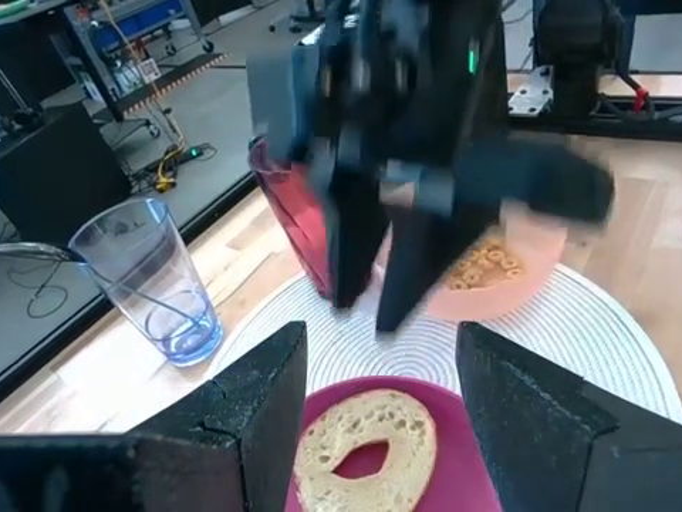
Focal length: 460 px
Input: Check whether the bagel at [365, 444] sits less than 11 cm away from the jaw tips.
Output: no
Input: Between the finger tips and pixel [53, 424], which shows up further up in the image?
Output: the finger tips
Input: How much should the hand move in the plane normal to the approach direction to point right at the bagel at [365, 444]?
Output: right by 0.7 cm; down by 17.4 cm
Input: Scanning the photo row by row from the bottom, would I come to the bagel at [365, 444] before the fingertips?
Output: yes
